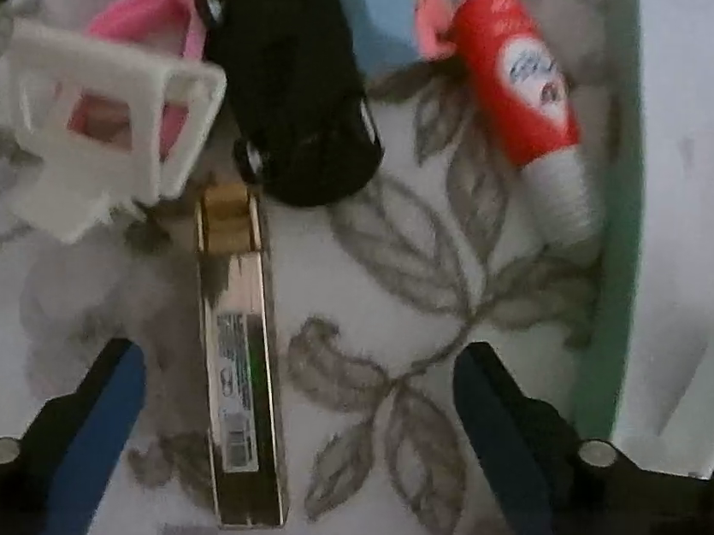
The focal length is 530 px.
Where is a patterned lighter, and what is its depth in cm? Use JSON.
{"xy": [234, 311], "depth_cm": 11.6}
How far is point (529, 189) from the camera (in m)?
0.130
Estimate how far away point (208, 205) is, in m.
0.124
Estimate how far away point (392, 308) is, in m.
0.132
